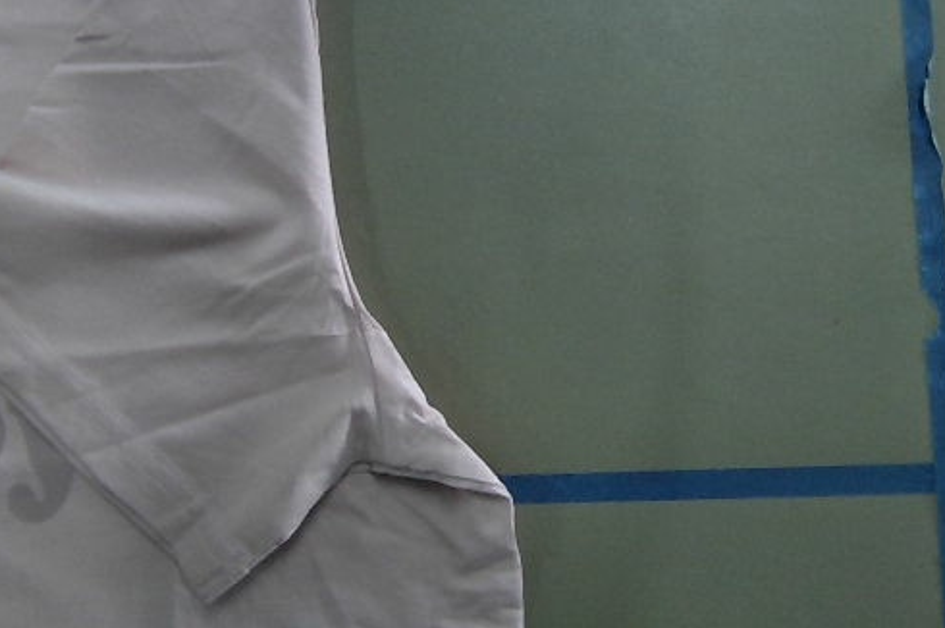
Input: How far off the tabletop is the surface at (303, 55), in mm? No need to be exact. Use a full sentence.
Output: The surface at (303, 55) is 0 mm above the tabletop.
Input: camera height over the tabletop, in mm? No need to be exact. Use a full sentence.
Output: The camera is 306 mm above the tabletop.
